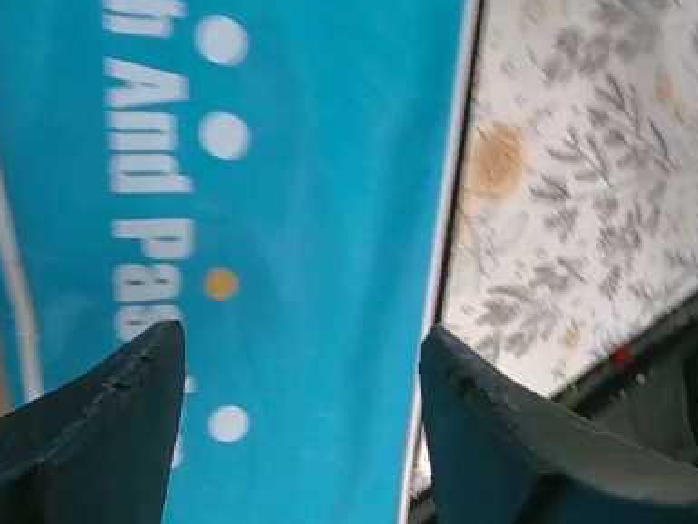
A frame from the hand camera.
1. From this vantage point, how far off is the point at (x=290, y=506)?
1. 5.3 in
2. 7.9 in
2
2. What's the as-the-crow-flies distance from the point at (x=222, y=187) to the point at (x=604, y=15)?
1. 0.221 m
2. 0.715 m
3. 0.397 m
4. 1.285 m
1
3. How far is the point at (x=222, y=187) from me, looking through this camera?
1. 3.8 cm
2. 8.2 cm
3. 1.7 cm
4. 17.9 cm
4
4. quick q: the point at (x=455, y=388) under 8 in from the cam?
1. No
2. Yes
2
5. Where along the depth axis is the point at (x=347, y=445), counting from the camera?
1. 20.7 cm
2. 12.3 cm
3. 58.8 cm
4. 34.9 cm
1
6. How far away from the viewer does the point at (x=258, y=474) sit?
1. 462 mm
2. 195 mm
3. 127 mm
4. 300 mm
2
